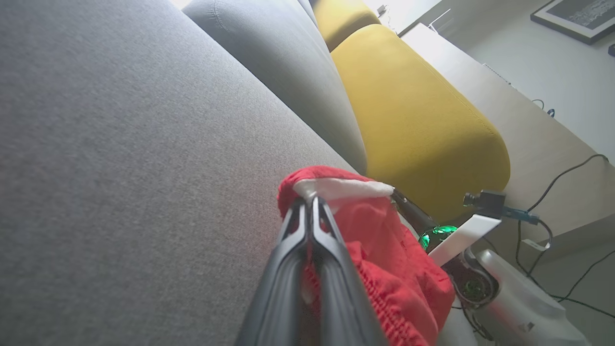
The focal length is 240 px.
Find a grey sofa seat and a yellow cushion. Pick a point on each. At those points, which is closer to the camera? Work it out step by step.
Grey sofa seat: pixel (154, 143), depth ≈ 12.5 cm
Yellow cushion: pixel (434, 144), depth ≈ 62.0 cm
Compare the depths: 12.5 < 62.0
Closer to the camera: grey sofa seat
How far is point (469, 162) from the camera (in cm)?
60.0
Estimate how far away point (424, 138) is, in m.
0.645
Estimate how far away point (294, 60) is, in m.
0.534
